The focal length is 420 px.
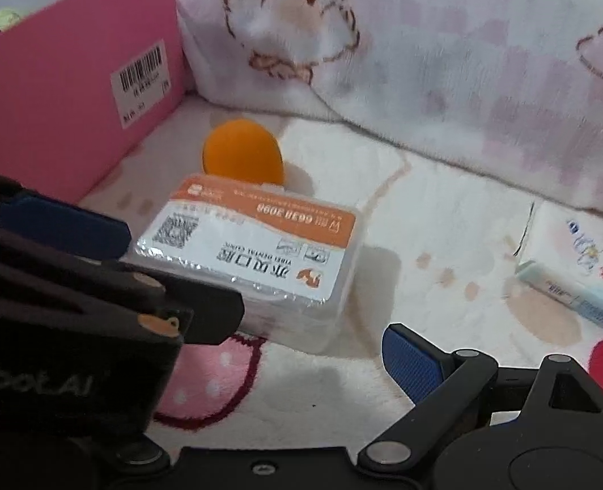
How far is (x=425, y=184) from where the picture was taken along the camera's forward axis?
231 mm

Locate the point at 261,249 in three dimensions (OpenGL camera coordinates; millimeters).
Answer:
(-15, -2, -161)

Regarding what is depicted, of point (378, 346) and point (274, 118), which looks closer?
point (378, 346)

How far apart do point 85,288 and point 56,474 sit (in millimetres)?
30

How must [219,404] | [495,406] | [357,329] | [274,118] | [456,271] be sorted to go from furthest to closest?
[274,118]
[456,271]
[357,329]
[219,404]
[495,406]

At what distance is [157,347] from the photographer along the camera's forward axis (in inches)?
2.31

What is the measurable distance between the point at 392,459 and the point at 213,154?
17.2cm

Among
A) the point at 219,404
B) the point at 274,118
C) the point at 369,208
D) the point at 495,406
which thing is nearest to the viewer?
the point at 495,406

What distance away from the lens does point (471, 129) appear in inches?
9.11

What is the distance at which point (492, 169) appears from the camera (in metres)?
0.235

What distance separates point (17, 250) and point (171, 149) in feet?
0.671

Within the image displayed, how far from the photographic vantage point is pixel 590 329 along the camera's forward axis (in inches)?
6.92

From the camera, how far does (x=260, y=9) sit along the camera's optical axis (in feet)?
0.772

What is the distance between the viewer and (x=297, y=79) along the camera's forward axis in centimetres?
25.3

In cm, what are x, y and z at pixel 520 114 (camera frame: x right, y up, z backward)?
(12.9, 7.4, -21.4)

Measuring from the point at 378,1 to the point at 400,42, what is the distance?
28mm

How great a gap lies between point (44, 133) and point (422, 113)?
0.685 ft

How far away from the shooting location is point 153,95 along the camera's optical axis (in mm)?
243

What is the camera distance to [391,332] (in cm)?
13.1

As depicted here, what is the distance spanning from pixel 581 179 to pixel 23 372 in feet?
0.904

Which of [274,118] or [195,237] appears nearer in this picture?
[195,237]

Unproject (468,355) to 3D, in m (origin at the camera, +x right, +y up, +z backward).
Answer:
(0.044, -0.029, -0.102)

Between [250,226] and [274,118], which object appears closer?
[250,226]
